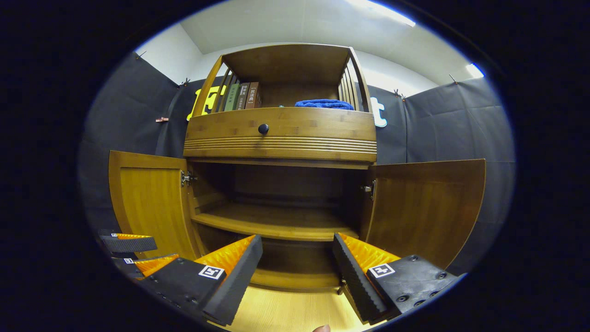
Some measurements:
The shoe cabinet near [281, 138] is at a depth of 0.341 meters.
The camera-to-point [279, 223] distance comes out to 0.475 meters.
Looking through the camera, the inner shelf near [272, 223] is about 0.467 meters away.
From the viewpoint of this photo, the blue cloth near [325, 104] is 0.427 meters away.
